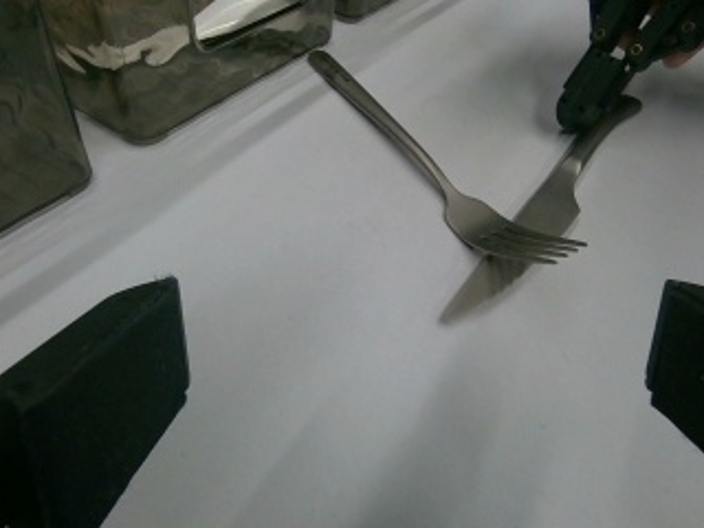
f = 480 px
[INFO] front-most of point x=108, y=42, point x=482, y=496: Point x=482, y=496
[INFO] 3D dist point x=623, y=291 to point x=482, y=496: 111 millimetres
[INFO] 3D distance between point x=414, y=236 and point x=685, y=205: 155 millimetres
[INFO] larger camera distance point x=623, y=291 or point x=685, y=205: Point x=685, y=205
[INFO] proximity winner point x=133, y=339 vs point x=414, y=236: Point x=133, y=339
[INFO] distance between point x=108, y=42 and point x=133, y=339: 149 millimetres
